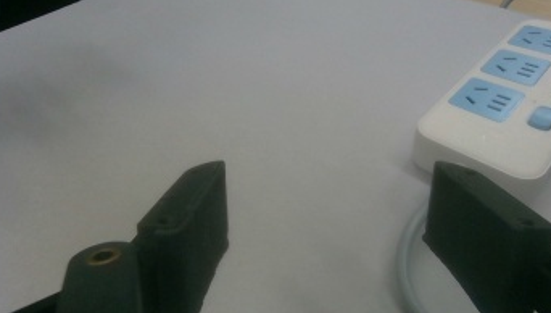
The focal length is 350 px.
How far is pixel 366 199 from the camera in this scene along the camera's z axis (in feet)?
0.68

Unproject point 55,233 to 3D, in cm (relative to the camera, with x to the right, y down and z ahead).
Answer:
(-13.8, 4.8, 22.8)

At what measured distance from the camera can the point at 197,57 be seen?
34.9 cm

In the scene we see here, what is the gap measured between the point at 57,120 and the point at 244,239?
0.710ft

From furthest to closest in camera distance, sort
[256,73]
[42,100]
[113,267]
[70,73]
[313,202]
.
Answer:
1. [70,73]
2. [42,100]
3. [256,73]
4. [313,202]
5. [113,267]

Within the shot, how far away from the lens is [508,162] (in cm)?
17.2

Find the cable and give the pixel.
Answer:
[406,286]

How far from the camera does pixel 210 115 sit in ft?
0.94

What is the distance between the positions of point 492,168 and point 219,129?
7.27 inches

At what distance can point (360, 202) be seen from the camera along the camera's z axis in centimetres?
20.7

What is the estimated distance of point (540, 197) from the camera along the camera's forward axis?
18.8 cm

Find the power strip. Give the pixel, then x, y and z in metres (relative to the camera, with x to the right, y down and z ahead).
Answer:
(521, 105), at (0.144, -0.030, 0.196)

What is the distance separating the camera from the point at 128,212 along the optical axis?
0.757 feet

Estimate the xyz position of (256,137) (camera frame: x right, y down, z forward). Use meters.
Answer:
(-0.013, -0.014, 0.259)

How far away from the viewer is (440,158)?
0.645 ft

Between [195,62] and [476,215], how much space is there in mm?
312

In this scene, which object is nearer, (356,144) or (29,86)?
(356,144)

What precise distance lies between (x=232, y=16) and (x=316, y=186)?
25.9cm

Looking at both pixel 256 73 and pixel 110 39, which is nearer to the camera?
pixel 256 73
